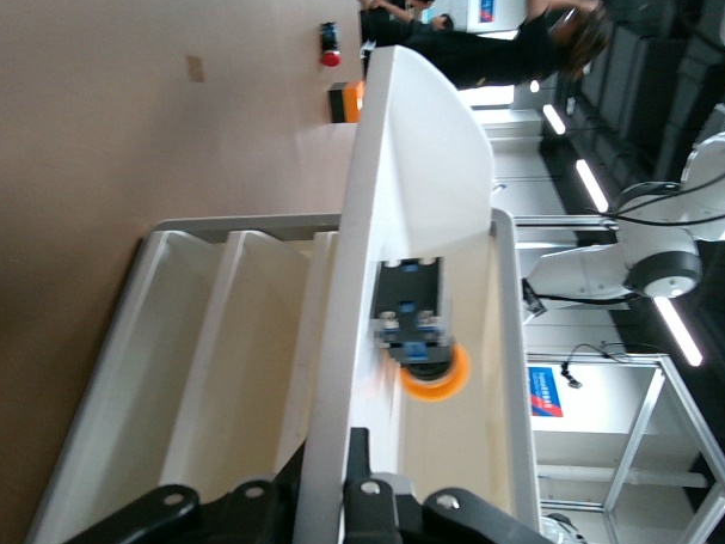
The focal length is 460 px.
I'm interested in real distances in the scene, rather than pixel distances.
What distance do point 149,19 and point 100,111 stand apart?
4.28 inches

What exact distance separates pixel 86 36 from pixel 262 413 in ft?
0.911

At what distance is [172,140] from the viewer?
0.412m

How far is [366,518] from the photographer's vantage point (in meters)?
0.101

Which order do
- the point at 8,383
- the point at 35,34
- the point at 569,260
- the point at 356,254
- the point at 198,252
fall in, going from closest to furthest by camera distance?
1. the point at 356,254
2. the point at 8,383
3. the point at 35,34
4. the point at 198,252
5. the point at 569,260

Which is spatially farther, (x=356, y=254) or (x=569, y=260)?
(x=569, y=260)

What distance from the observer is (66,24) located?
0.295 m

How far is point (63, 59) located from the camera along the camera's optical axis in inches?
11.51

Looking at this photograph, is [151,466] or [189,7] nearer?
[151,466]

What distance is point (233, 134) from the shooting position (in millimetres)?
532

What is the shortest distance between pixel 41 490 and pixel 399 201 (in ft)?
0.898

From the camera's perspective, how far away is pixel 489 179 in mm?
287

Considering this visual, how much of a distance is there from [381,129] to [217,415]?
0.697 ft

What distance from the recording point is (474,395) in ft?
0.974

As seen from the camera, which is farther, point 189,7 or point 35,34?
point 189,7

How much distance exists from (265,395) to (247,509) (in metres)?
0.209

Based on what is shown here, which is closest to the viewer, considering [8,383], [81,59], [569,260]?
[8,383]

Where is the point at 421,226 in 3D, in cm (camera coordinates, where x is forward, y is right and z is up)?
(29.8, 3.8, 2.9)

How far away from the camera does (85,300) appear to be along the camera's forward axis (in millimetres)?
308

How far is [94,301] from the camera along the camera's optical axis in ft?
1.038

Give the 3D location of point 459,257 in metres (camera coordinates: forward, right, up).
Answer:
(0.319, 0.067, 0.010)

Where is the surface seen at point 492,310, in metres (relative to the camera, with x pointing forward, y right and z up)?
(0.305, 0.086, -0.025)

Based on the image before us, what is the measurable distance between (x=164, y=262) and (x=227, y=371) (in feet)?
0.359
